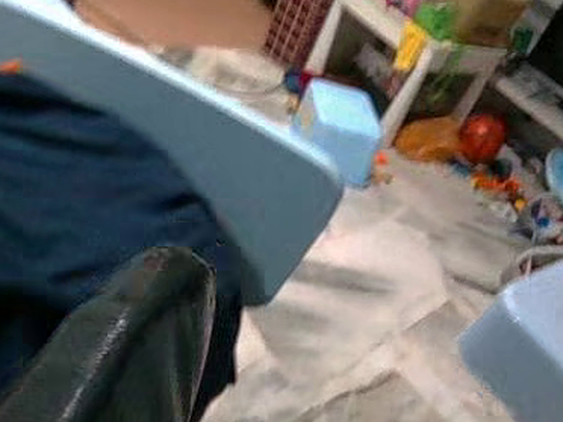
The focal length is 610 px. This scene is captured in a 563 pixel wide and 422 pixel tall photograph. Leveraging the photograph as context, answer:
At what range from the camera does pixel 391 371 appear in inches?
48.71

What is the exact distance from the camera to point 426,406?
1.193 m

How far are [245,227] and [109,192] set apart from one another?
13.8cm

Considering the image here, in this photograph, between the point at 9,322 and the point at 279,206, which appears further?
the point at 279,206

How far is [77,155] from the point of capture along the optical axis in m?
0.504

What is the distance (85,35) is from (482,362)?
1.456 ft

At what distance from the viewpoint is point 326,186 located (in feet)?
1.832

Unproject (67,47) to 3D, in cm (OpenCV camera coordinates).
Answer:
(-18.2, -14.0, 57.1)

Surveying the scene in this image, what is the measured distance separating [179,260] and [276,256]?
48.8 centimetres

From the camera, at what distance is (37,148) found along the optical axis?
0.483 m

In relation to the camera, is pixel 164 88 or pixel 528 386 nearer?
pixel 528 386

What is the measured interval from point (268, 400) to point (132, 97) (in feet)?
2.282

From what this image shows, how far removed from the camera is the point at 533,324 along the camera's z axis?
0.947ft

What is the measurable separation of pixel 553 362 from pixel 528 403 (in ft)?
0.083

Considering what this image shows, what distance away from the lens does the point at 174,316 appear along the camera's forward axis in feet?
0.266

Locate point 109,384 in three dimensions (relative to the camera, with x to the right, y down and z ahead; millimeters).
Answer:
(-18, 18, 65)

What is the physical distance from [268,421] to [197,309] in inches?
40.68

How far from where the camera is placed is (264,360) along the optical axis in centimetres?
116.5

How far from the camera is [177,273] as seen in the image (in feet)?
0.297

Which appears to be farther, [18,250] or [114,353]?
[18,250]

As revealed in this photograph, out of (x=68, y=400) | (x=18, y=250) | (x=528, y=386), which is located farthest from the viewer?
(x=18, y=250)

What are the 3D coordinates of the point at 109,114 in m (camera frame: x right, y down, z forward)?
(-0.146, -0.082, 0.559)

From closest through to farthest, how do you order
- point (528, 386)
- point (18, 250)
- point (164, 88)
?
point (528, 386) < point (18, 250) < point (164, 88)
